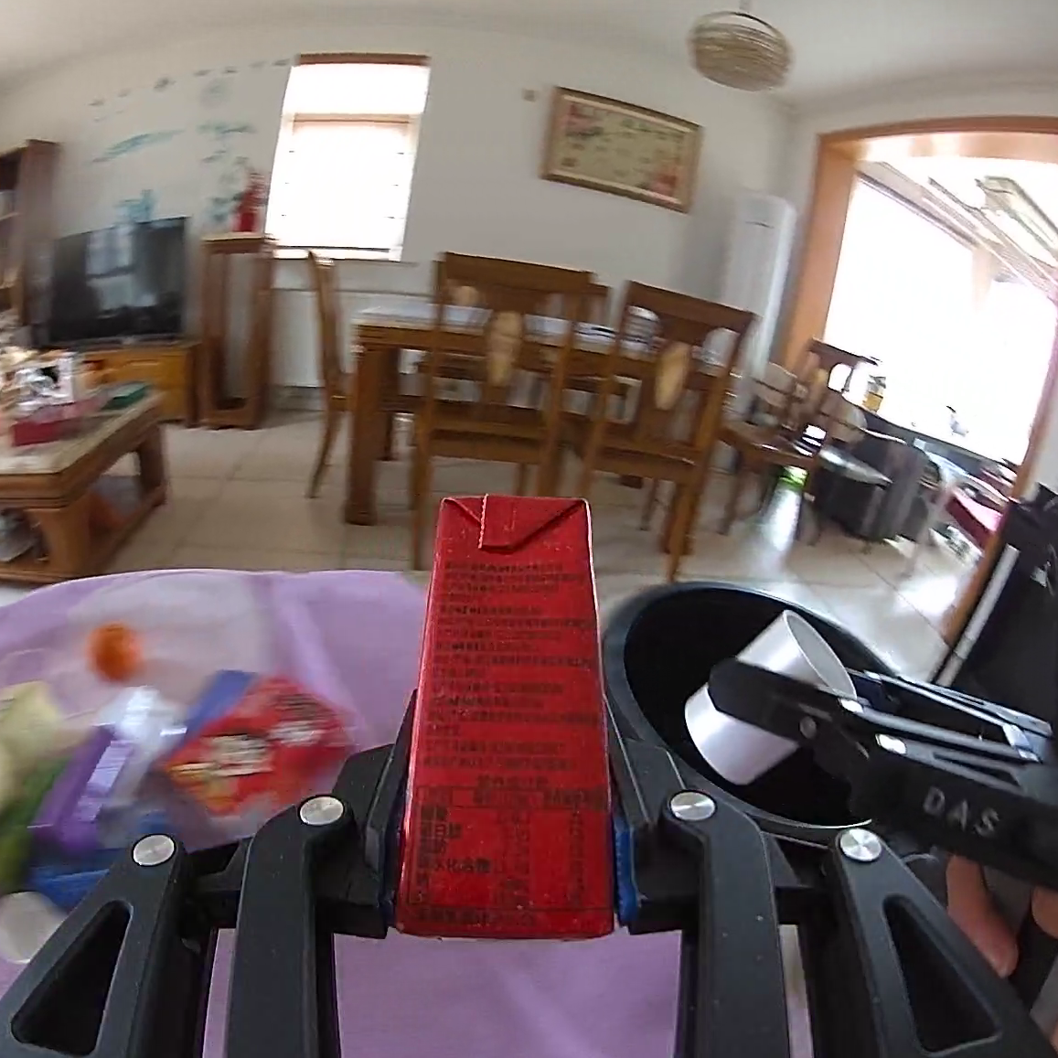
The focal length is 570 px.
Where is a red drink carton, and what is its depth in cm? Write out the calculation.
Location: (507, 715)
Opposite edges: (415, 716), (607, 718)
Span in the image = √((607 - 415)² + (718 - 716)²) = 192 px
Physical span ≈ 3.1 cm
Distance = focal length × physical span / span in the image = 570 × 3.1 / 192 = 9.2 cm
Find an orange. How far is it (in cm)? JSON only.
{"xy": [116, 648], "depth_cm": 27.6}
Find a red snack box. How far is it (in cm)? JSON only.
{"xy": [256, 742], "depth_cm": 23.7}
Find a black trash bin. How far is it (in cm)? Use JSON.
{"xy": [649, 651], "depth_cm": 42.6}
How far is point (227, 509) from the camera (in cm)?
196.0
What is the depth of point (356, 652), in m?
0.340
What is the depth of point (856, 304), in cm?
306.9
